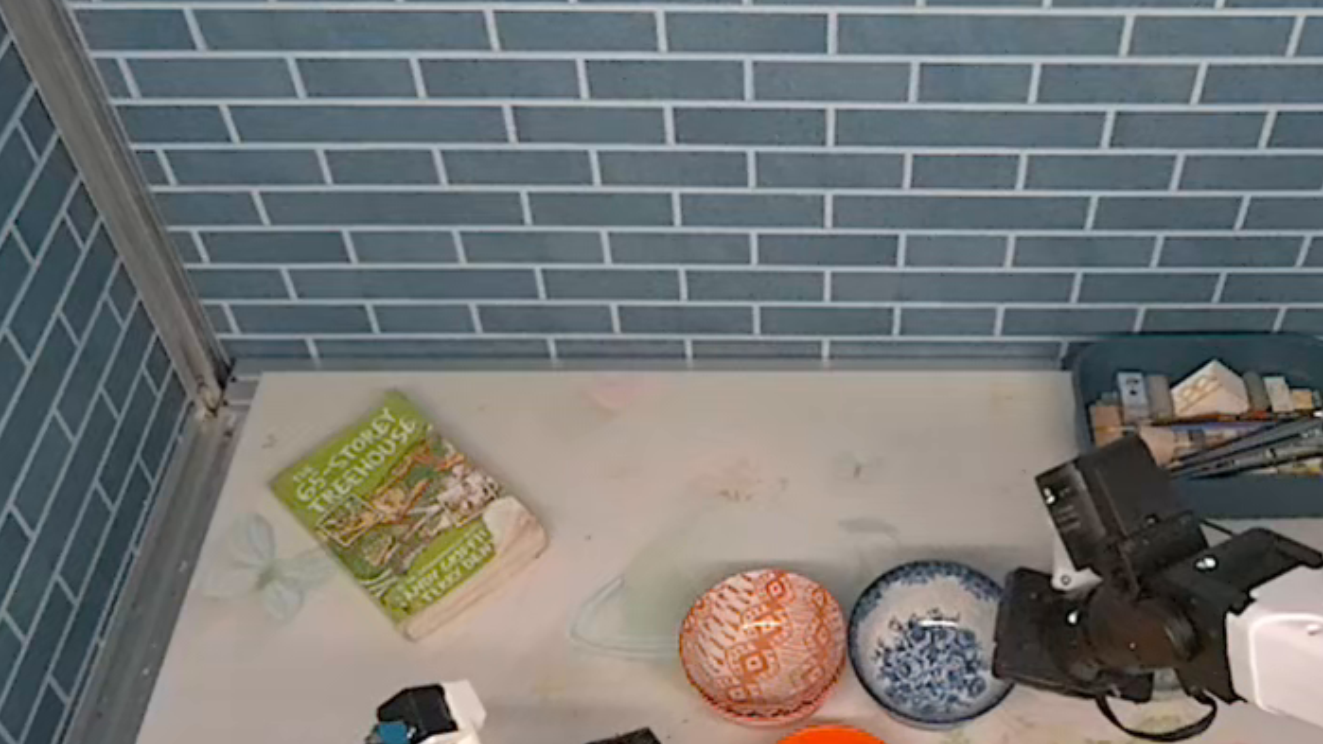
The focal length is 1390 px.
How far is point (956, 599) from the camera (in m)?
0.97
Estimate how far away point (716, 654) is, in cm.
99.9
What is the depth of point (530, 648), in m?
1.05
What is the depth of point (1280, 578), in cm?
65.7
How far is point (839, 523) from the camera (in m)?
1.13
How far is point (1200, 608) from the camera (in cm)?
66.1
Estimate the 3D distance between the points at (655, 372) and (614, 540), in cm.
20.6
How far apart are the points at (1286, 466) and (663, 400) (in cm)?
52.5
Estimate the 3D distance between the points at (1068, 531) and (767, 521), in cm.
41.0
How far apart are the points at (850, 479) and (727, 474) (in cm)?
10.2
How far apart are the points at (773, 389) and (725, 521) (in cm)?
15.2
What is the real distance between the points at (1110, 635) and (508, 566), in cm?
50.6
